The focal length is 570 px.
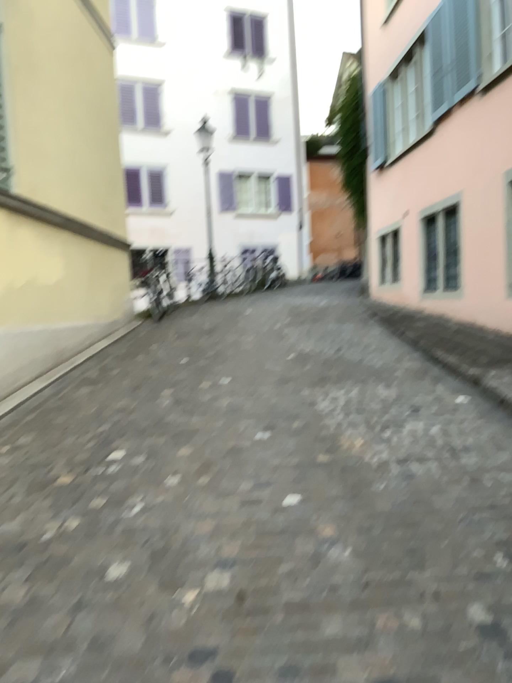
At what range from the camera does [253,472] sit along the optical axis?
3256 mm

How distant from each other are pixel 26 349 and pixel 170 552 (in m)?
2.89

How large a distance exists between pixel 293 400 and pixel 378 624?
2727 mm

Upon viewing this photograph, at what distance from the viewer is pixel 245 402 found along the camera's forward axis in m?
4.59

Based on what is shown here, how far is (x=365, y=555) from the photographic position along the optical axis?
2.40 m

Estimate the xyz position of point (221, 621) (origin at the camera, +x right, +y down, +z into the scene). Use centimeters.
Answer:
(-12, 100, 200)

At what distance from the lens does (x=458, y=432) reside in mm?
3777

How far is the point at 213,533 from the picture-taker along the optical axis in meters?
2.58

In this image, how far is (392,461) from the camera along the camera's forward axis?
11.1 ft

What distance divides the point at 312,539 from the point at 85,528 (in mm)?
1053

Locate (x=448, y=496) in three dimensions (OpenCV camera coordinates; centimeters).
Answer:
(98, 82, 289)

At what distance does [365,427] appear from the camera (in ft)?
13.1

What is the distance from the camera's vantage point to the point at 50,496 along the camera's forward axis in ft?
9.82

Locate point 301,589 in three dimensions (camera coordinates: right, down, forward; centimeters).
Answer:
(18, 97, 217)

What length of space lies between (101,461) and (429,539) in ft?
6.24

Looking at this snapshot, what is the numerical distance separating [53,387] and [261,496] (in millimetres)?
2598

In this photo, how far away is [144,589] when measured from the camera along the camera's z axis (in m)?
2.19

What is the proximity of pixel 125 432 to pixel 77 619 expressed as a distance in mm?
1891
